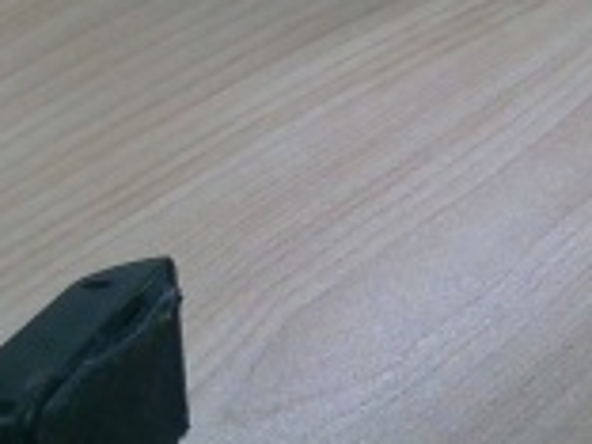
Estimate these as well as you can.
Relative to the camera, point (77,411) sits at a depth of 7.3 centimeters.
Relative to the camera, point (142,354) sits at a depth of 8.6 centimeters.
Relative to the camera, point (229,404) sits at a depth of 15.8 centimeters.
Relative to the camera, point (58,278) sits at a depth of 18.0 centimeters.
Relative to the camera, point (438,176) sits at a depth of 19.1 centimeters.
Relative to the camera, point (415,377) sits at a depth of 15.9 centimeters.
